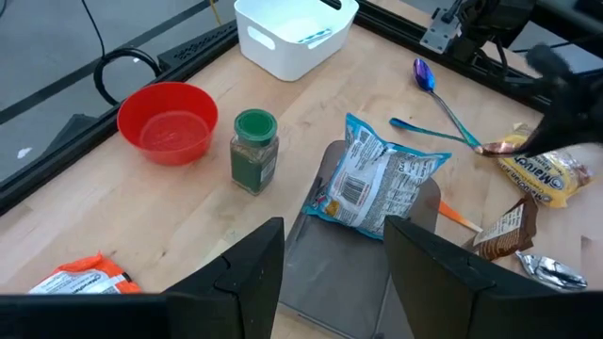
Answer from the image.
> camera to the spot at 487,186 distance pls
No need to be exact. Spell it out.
forty-six centimetres
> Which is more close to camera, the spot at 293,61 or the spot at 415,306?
the spot at 415,306
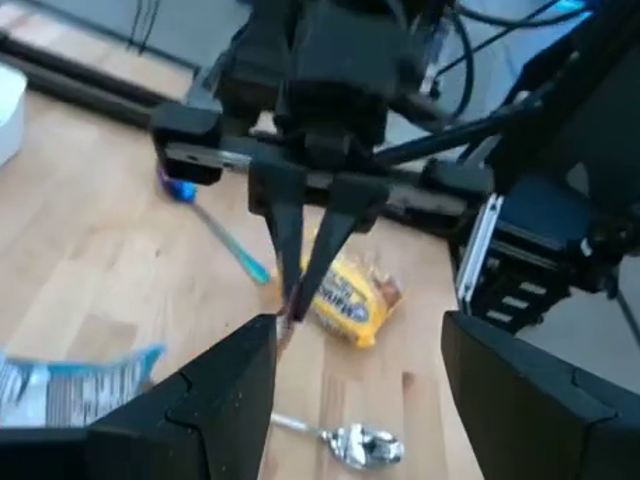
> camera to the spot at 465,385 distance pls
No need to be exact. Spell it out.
nine centimetres
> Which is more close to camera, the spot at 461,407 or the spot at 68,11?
the spot at 461,407
